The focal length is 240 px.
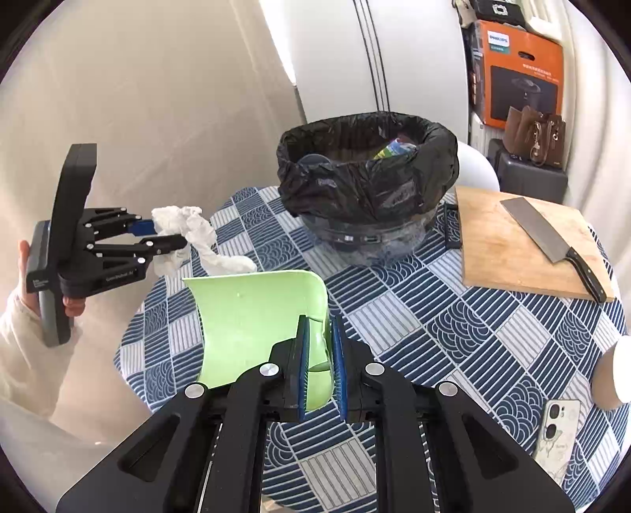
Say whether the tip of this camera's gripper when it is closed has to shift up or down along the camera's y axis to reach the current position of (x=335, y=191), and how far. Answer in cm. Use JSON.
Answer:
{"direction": "up", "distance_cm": 11.4}

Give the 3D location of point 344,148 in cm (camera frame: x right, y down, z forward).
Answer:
(5.6, -21.8, 42.7)

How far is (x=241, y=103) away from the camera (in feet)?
2.851

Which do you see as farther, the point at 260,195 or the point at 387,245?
the point at 260,195

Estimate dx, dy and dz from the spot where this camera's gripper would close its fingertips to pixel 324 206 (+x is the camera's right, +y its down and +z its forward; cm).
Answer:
(1.0, -10.1, 14.8)

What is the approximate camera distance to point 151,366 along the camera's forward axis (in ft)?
1.106

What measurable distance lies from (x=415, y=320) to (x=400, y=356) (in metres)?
0.054

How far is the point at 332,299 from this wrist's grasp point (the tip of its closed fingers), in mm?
230

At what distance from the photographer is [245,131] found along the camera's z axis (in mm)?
931

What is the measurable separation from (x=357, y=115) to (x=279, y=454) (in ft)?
1.758

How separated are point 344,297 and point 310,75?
1.380 m

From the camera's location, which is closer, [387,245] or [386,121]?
[387,245]

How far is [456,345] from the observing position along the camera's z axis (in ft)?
0.847

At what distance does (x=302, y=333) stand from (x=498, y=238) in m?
0.395

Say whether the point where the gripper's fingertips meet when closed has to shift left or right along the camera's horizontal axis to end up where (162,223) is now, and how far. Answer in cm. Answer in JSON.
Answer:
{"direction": "left", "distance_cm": 16.5}

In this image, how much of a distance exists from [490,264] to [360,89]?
4.142ft

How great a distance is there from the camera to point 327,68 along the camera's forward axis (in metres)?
1.054

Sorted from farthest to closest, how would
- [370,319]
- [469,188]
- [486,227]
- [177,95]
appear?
[177,95], [469,188], [486,227], [370,319]

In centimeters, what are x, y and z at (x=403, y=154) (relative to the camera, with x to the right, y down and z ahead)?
(9.1, -11.1, 22.1)

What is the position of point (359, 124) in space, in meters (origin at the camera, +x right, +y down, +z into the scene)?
(0.081, -0.254, 0.390)

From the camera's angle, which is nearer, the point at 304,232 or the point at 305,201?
the point at 305,201

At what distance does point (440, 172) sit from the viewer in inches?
9.72

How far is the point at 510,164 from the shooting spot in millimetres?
668

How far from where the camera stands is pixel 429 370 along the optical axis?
0.817ft

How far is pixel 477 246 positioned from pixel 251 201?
1.750 ft

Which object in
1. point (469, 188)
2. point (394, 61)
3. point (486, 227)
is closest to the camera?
point (486, 227)

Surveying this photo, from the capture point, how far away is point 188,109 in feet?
2.109
